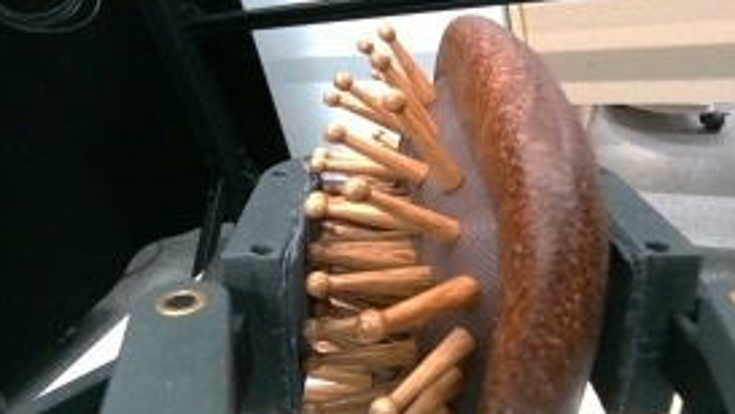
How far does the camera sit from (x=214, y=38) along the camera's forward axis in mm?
1372

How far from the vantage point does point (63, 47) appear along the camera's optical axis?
4.273 feet

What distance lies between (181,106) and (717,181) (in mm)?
1396

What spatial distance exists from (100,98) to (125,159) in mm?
166

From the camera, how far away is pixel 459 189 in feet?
0.30

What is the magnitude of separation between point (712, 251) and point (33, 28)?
1574 mm

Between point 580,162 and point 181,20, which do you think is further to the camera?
point 181,20

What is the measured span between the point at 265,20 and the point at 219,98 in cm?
30.1

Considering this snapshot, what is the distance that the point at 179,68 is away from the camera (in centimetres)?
138.7

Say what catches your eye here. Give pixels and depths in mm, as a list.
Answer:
- hairbrush [518, 248]: 71 mm

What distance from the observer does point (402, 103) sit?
99 mm

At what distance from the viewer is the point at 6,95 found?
4.062 ft

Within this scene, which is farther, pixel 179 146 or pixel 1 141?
pixel 179 146

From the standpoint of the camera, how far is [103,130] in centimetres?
141.2

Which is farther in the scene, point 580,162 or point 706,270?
point 706,270

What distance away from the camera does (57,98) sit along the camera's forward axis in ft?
4.32

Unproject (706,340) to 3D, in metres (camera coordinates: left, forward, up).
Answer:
(-0.042, 0.072, -0.016)

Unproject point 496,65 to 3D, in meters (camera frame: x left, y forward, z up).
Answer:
(-0.019, 0.086, 0.021)
